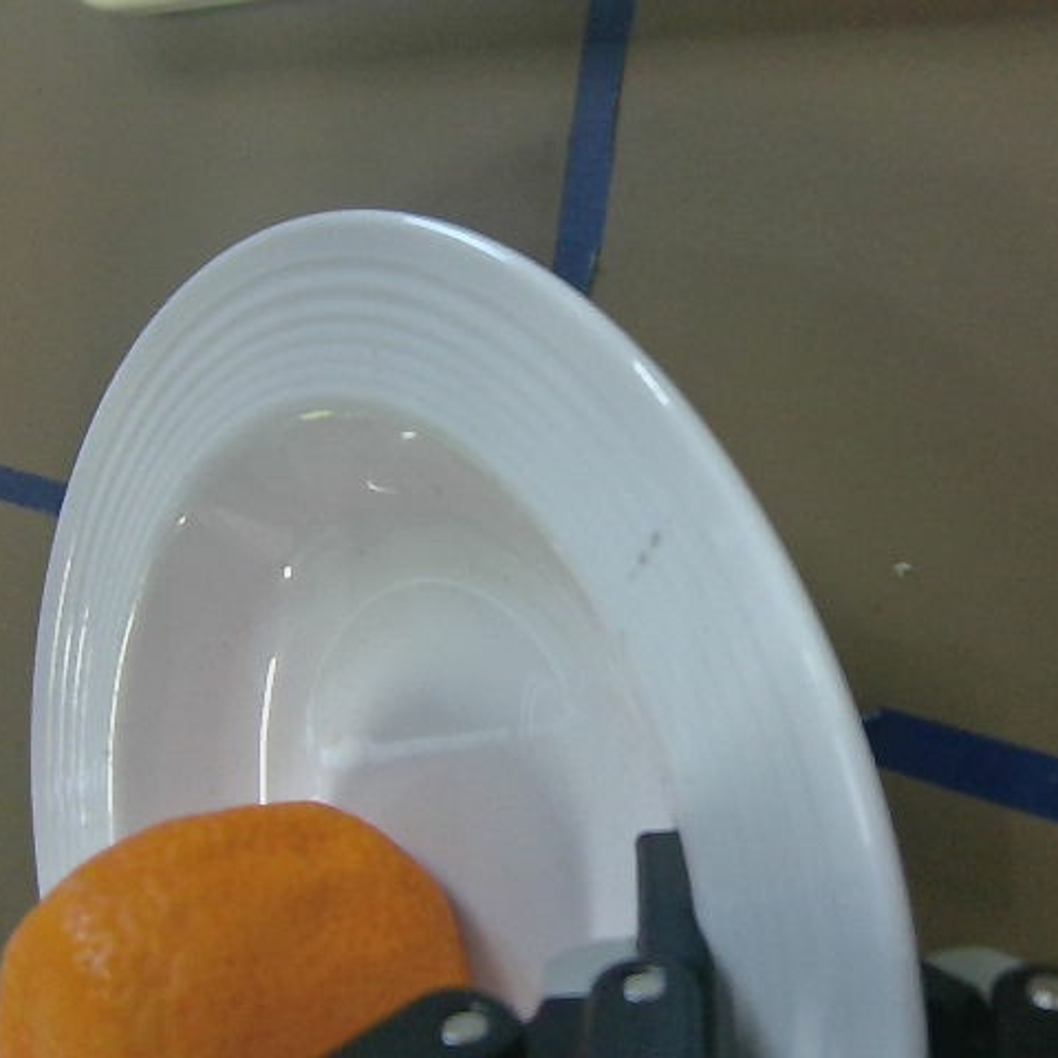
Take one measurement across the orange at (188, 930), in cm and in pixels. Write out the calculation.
Actual span ≈ 6.9 cm
Opposite edges: (16, 930), (457, 930)
Span in the image = 457 − 16 = 441 px
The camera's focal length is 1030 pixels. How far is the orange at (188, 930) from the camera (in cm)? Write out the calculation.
Depth = focal length × actual span / span in the image = 1030 × 6.9 / 441 = 16.1 cm
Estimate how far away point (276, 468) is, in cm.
18.0
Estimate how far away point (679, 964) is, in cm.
11.4
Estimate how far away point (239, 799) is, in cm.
21.3
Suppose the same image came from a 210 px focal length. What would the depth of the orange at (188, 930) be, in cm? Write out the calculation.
Depth = focal length × actual span / span in the image = 210 × 6.9 / 441 = 3.3 cm
